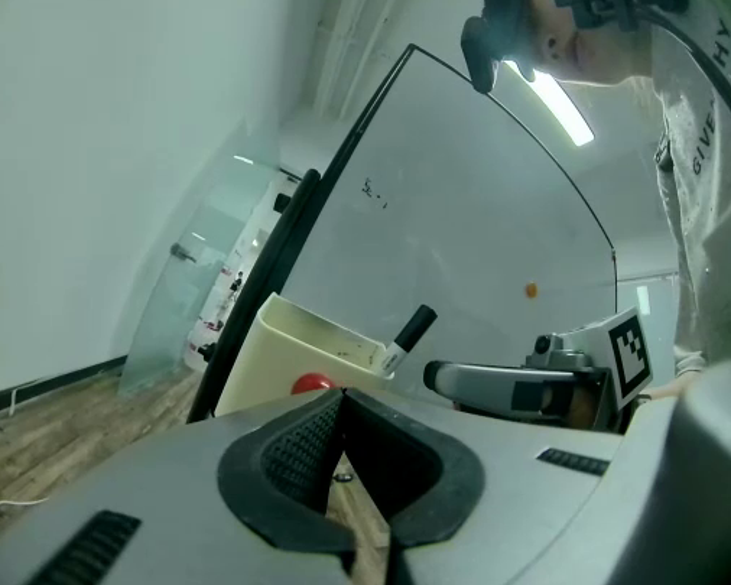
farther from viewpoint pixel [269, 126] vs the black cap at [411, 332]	Pixel [269, 126]
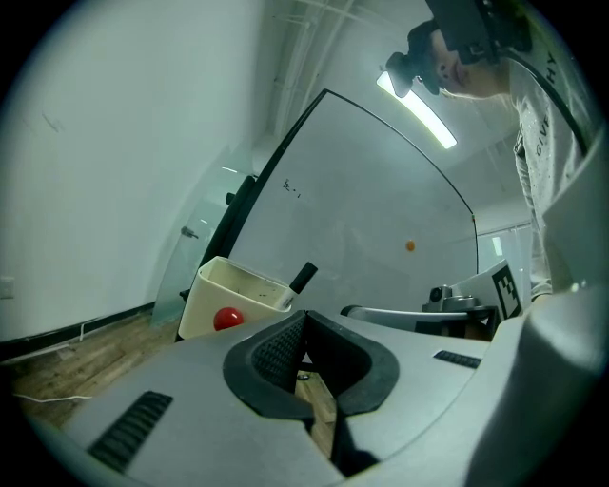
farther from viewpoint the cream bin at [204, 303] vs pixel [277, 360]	The cream bin at [204, 303]
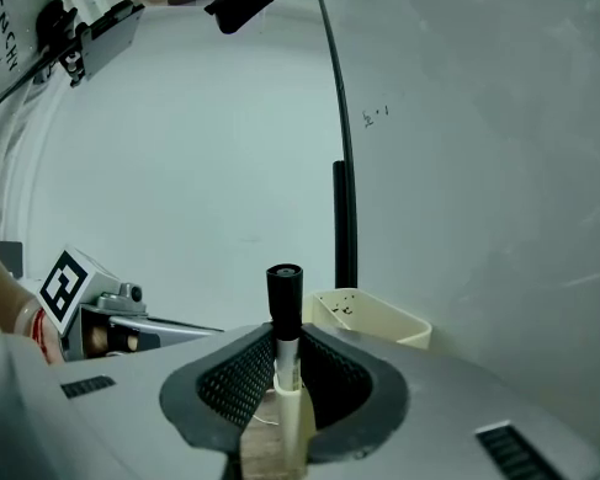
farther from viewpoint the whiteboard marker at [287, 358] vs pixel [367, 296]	Pixel [367, 296]
